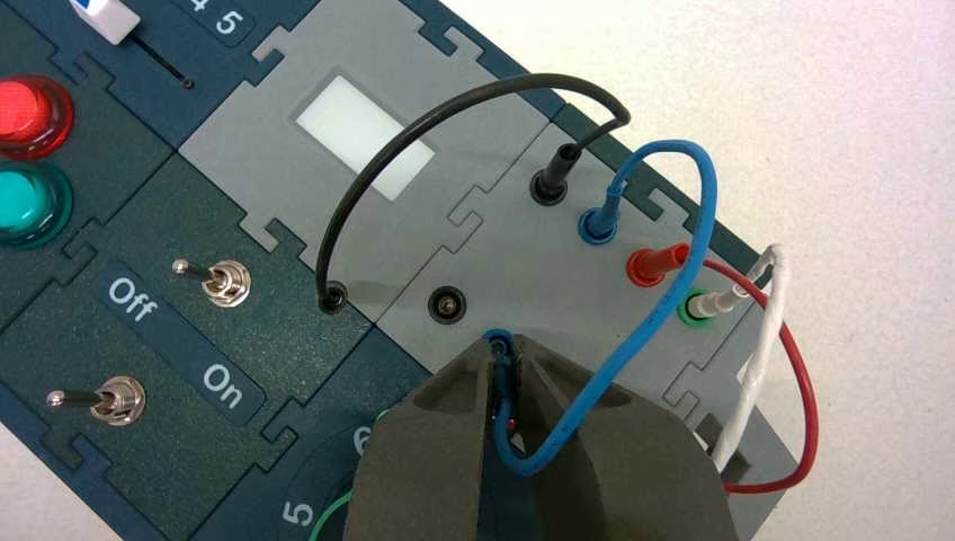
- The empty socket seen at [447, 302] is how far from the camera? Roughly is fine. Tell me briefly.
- Roughly 17 cm from the viewpoint.
